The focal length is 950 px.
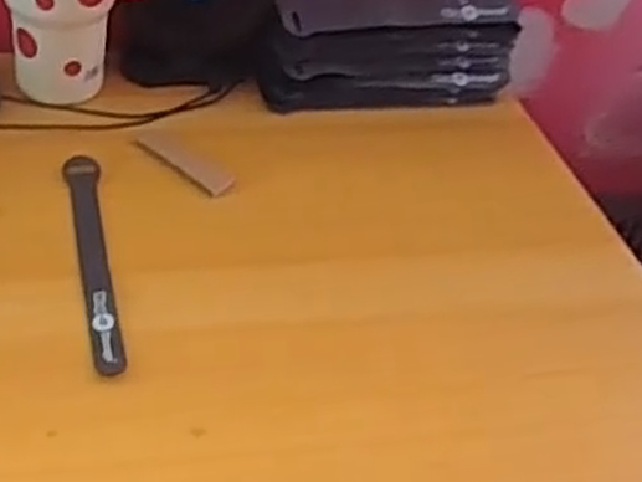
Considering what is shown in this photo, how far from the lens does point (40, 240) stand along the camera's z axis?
62.2cm

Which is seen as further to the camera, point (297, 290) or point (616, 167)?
point (616, 167)

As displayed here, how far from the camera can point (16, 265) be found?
0.603 meters

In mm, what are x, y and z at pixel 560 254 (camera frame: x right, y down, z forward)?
(158, 7, 675)

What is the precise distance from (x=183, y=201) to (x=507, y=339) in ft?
0.770

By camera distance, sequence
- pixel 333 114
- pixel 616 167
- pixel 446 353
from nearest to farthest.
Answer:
pixel 446 353 < pixel 333 114 < pixel 616 167

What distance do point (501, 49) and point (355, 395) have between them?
1.224 ft

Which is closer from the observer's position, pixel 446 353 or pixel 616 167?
pixel 446 353

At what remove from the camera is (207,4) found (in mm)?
779

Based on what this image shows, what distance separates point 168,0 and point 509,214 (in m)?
0.330

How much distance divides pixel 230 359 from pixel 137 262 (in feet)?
0.327

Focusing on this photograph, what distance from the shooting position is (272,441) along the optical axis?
1.811 ft

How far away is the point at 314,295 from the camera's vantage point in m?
0.624

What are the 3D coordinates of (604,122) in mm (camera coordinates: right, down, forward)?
(290, -126, 1041)

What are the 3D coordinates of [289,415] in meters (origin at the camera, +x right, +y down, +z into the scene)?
(-0.020, 0.100, 0.562)

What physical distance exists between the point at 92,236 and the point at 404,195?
22.3cm

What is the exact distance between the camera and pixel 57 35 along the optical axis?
69.8 cm

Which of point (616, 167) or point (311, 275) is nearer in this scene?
point (311, 275)

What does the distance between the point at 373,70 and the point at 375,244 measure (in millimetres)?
204

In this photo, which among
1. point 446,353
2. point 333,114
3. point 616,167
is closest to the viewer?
point 446,353

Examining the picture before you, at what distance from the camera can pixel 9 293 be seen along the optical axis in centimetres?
58.4

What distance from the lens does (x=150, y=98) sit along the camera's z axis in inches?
30.28

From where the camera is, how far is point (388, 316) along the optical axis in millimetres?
618
